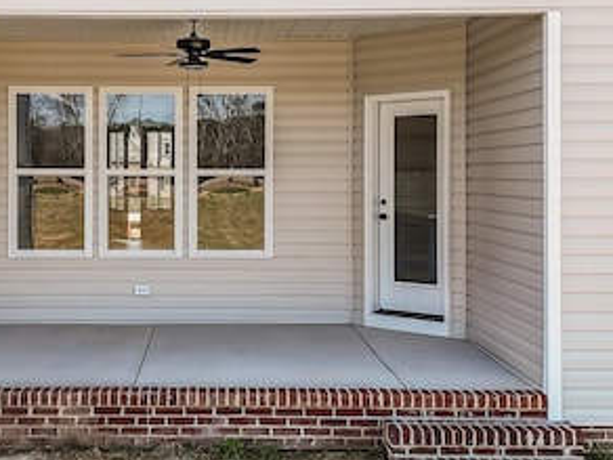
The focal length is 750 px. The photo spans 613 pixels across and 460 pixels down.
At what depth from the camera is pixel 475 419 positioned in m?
4.93

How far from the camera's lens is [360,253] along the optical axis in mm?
7154

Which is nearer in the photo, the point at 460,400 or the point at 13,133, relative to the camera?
the point at 460,400

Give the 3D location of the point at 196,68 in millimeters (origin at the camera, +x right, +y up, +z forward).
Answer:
(-906, 1320, 6071)

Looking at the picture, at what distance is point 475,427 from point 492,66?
274 cm

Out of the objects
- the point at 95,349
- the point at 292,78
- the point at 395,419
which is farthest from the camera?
the point at 292,78

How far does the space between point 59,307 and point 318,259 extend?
2.48 meters

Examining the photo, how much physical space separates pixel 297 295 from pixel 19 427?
314 cm

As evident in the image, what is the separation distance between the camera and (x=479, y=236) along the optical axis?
6.26 meters

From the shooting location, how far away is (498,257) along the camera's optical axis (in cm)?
588

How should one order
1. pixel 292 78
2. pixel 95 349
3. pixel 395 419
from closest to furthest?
pixel 395 419 → pixel 95 349 → pixel 292 78

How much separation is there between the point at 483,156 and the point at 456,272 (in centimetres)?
104

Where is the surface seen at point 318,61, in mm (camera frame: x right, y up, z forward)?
(88, 1576, 7154)

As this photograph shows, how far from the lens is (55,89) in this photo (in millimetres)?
6854

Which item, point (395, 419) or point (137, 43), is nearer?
point (395, 419)

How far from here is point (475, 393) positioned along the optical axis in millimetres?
5008

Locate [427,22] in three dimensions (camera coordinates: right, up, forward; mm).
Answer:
(956, 1694, 6352)

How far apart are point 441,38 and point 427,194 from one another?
1333 millimetres

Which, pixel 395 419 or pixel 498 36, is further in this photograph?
pixel 498 36

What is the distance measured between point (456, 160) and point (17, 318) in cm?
420

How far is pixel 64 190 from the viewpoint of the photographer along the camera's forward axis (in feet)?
22.7

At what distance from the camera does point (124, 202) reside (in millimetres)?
7003

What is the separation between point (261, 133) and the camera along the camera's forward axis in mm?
7163
